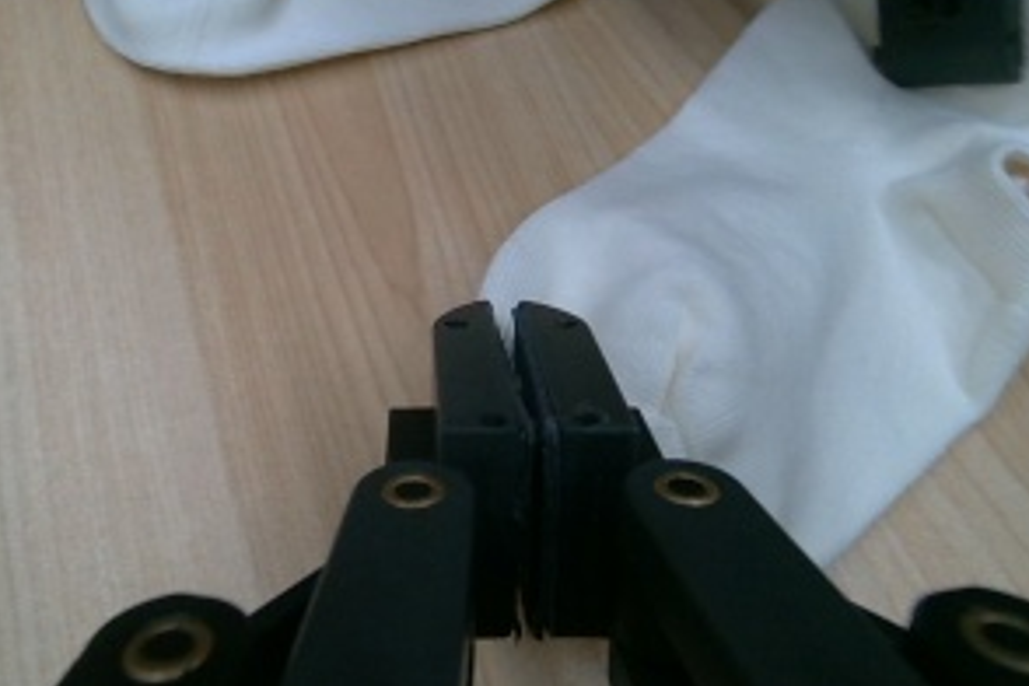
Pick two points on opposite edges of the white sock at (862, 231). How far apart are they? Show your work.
Actual size ≈ 8.4 cm
Edge pixels: (711, 76), (1007, 379)
Apparent size = √((1007 - 711)² + (379 - 76)²) = 424 px
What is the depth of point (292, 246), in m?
0.144
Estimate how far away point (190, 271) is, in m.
0.140
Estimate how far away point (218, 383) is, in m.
0.131
